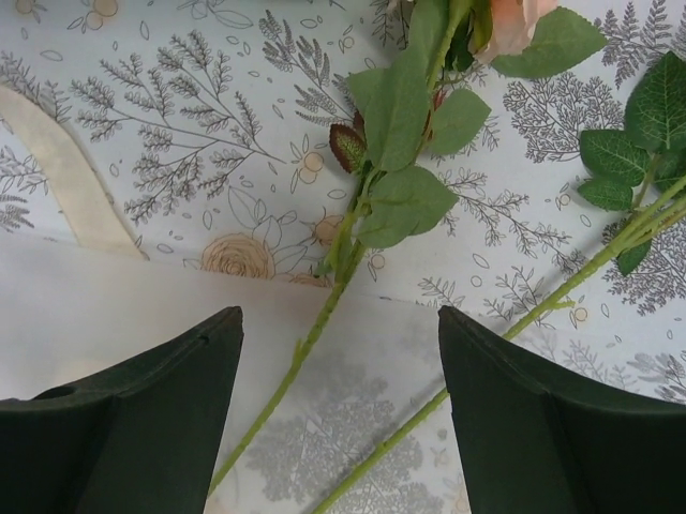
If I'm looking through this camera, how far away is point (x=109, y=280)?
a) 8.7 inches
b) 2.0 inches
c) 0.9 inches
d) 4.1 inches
a
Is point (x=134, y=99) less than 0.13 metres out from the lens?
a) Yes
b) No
b
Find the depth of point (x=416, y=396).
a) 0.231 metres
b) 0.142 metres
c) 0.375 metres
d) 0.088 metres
a
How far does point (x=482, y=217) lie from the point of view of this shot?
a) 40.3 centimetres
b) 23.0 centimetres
b
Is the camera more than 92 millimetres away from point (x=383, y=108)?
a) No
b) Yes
b
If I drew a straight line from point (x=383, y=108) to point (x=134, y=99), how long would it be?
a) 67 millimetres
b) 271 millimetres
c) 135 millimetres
c
